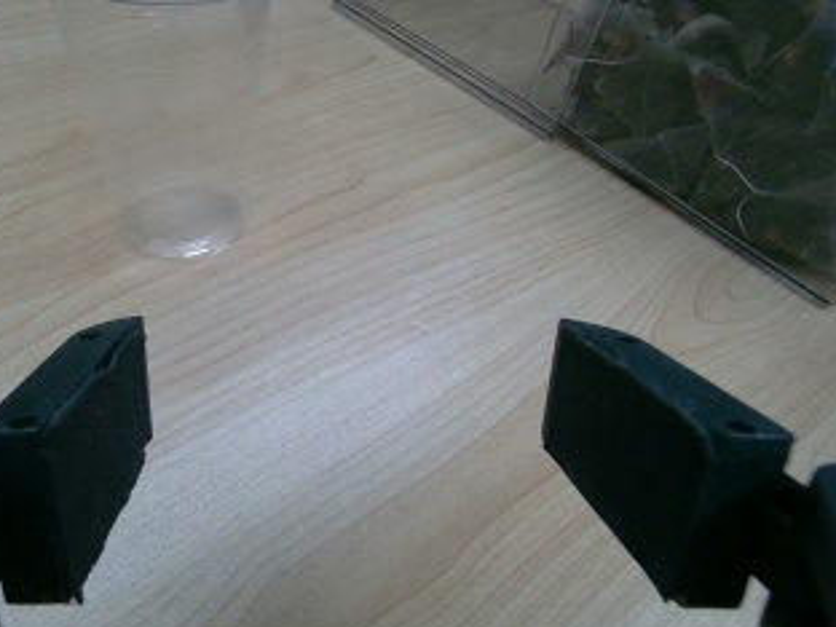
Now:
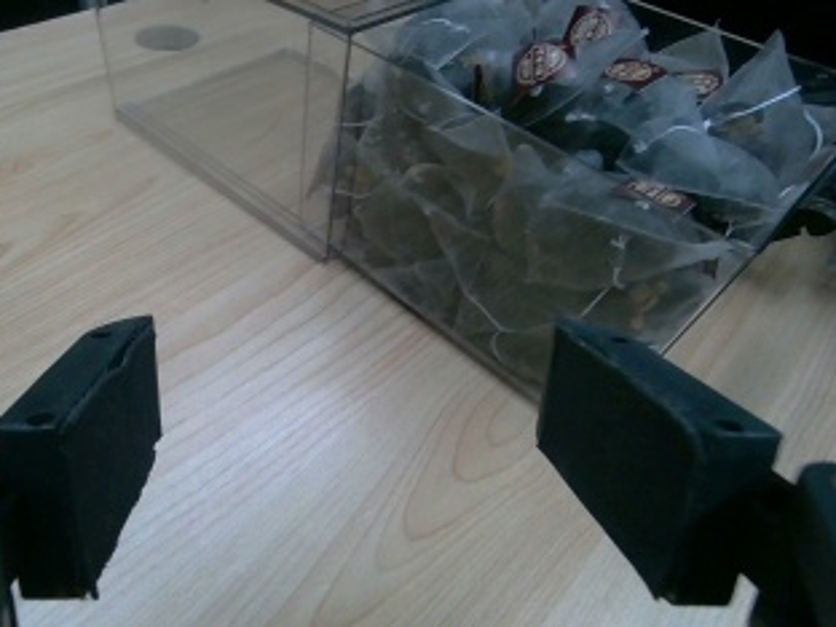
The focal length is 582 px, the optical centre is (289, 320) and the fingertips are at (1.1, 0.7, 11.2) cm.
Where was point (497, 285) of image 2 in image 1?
[762, 143]
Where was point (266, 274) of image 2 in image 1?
[488, 143]
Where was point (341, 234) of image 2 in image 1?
[572, 112]
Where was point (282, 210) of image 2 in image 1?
[507, 92]
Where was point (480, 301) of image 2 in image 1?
[736, 163]
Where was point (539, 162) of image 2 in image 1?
out of view
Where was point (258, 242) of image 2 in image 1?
[477, 117]
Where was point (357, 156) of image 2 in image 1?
[622, 19]
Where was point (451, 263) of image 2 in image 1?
[708, 126]
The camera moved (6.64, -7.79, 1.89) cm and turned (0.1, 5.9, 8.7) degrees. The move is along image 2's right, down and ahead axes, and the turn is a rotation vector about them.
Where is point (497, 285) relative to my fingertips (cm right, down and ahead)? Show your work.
In image 1: (762, 143)
Lens distortion: small
Without the rotation = (762, 143) rotated by (-0.1, -5.9, -8.7) degrees = (641, 96)
Parallax in y = 96 - 285 = -189 px
Pixels from centre = 96 - 320 = -224 px
Depth = (focal length * move down - pixels from centre * move ahead) / parallax = (582 * (-7.79) - (-224) * 1.89) / (-189) = (-4533.78 - (-423.36)) / (-189) = -4110.42 / (-189) = 21.7 cm
Right of the camera = (x - centre x) * depth / focal length = (497 - 289) * 21.7 / 582 = 7.8 cm
Down from the camera = (y - centre y) * depth / focal length = (285 - 320) * 21.7 / 582 = -1.3 cm
Offset = (right, down, depth) - fingertips = (7.8, -1.3, 21.7) - (1.1, 0.7, 11.2) = (6.7, -2.0, 10.5) cm
Would closing now pinch that exact spot? no
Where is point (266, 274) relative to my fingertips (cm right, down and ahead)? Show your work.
In image 1: (488, 143)
Lens distortion: small
Without the rotation = (488, 143) rotated by (-0.1, -5.9, -8.7) degrees = (395, 126)
Parallax in y = 126 - 274 = -148 px
Pixels from centre = 126 - 320 = -194 px
Depth = (focal length * move down - pixels from centre * move ahead) / parallax = (582 * (-7.79) - (-194) * 1.89) / (-148) = (-4533.78 - (-366.66)) / (-148) = -4167.12 / (-148) = 28.2 cm
Right of the camera = (x - centre x) * depth / focal length = (266 - 289) * 28.2 / 582 = -1.1 cm
Down from the camera = (y - centre y) * depth / focal length = (274 - 320) * 28.2 / 582 = -2.2 cm
Offset = (right, down, depth) - fingertips = (-1.1, -2.2, 28.2) - (1.1, 0.7, 11.2) = (-2.2, -2.9, 17.0) cm
Would closing now pinch that exact spot? no
